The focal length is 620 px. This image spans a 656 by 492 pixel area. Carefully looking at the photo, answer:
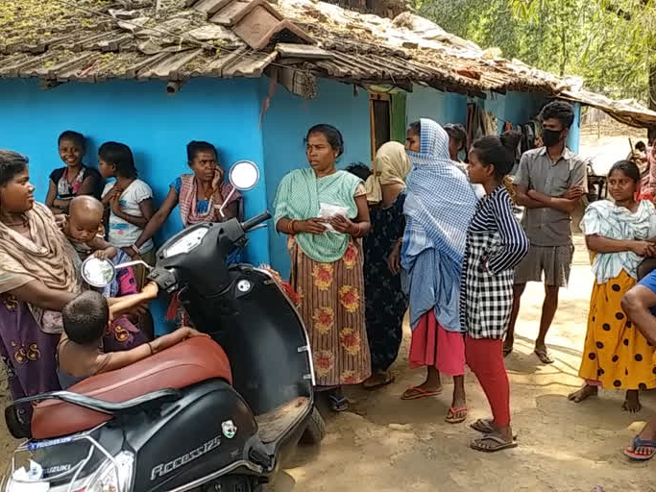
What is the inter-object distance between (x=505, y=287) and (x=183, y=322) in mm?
1770

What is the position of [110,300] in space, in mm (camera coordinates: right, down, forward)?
(-931, 233, 2675)

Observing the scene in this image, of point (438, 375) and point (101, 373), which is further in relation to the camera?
point (438, 375)

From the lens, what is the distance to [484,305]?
11.0ft

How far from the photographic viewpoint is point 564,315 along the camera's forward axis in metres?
5.97

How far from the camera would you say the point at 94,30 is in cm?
478

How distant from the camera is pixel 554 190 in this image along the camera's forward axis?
451 cm

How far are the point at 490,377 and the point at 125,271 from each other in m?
2.02

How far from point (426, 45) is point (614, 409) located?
523 cm

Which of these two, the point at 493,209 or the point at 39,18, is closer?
the point at 493,209

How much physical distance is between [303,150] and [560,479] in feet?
9.69

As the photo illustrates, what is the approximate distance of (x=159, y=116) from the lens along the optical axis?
14.6 ft

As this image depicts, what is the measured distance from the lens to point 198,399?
7.77ft

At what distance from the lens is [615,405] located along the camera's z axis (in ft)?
13.2

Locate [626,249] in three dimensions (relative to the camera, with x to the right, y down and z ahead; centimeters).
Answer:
(175, 2, 365)

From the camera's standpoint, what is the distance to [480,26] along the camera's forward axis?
1775 centimetres

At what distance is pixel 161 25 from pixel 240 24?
73cm

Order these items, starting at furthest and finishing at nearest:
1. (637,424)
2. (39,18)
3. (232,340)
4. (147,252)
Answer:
(39,18)
(147,252)
(637,424)
(232,340)

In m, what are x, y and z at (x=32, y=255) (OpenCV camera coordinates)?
(-1.34, 0.04, 2.82)

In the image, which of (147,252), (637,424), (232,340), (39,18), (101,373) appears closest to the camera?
(101,373)

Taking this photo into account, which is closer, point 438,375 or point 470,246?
point 470,246

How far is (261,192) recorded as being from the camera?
4270 mm

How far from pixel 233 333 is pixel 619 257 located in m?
2.35
